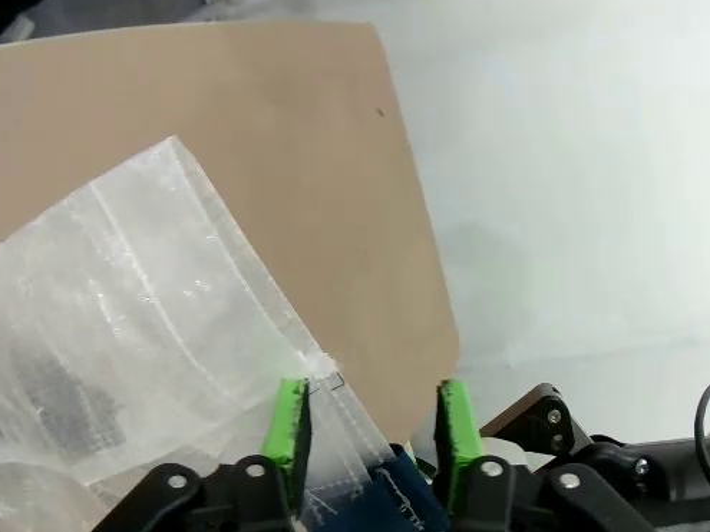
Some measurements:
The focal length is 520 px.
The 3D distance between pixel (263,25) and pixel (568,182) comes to 107 centimeters.
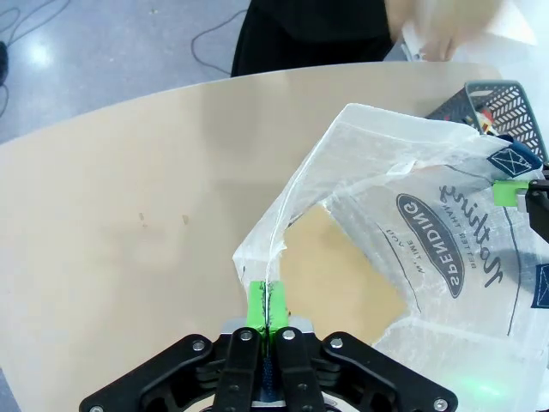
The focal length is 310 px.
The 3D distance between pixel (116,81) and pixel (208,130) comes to 130 centimeters.
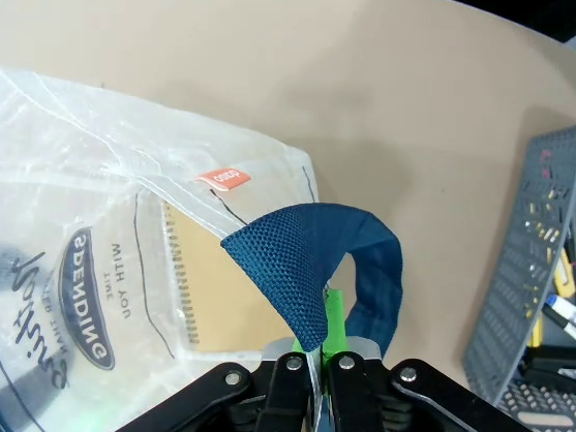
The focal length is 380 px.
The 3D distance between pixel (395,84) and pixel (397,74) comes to 1 centimeter.
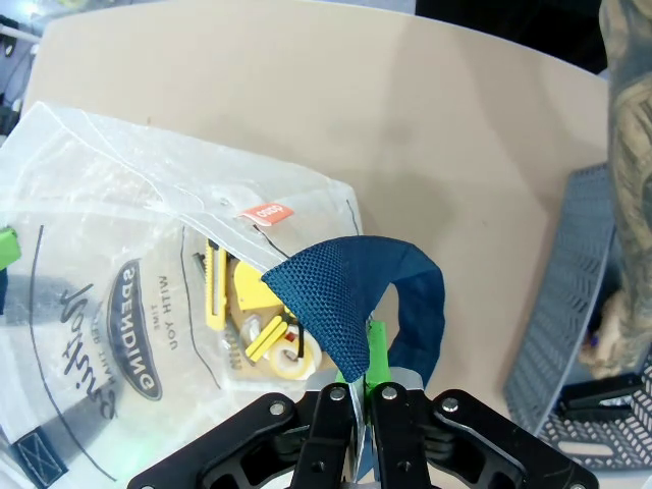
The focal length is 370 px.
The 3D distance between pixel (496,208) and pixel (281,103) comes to 27 centimeters.
